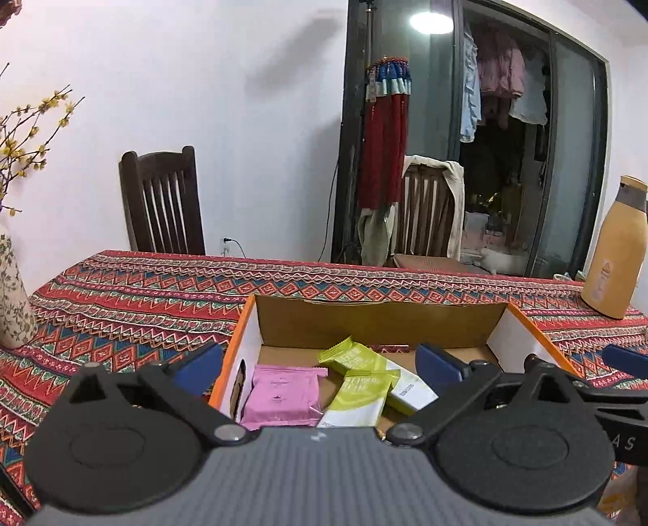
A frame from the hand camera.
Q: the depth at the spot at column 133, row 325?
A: 1.2 feet
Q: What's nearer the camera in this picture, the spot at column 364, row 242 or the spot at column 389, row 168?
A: the spot at column 389, row 168
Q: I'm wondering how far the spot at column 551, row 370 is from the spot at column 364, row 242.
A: 5.1 feet
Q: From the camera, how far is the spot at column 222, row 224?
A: 4.9 feet
